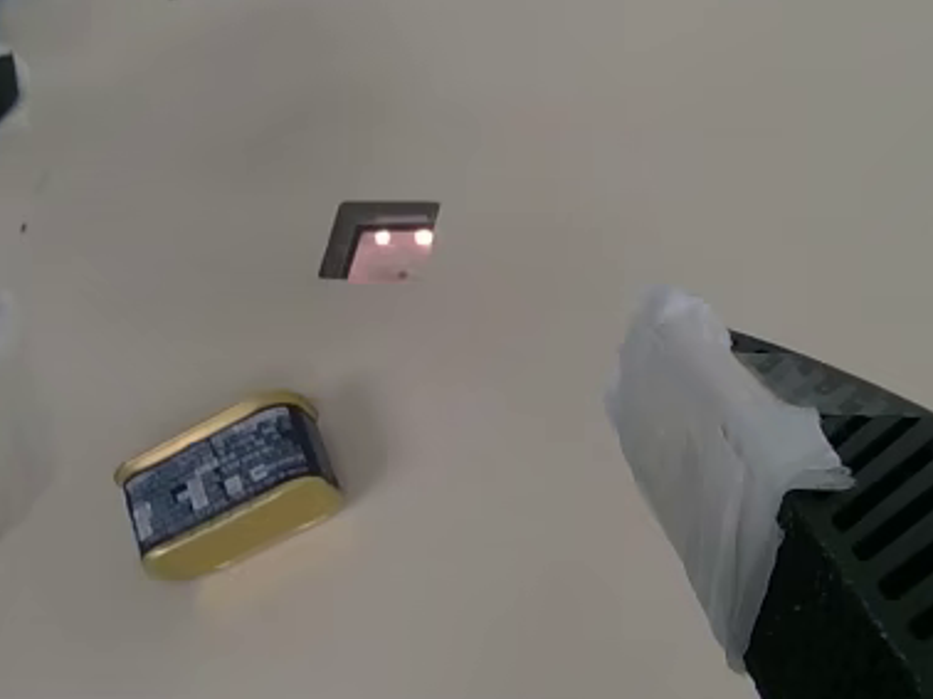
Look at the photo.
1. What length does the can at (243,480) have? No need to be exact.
10 cm
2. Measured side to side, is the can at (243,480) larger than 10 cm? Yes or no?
no
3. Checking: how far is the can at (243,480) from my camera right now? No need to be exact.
44 cm
